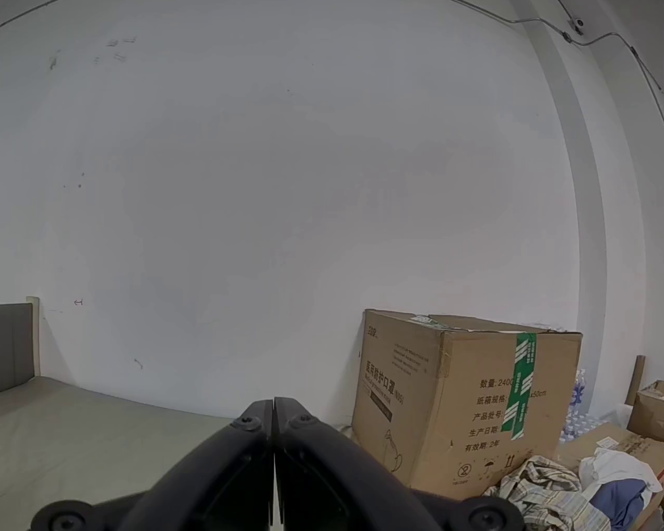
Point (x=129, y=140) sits 1.07m from the camera.
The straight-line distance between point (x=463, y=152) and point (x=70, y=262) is 1.94m.
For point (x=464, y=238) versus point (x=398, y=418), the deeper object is point (x=464, y=238).
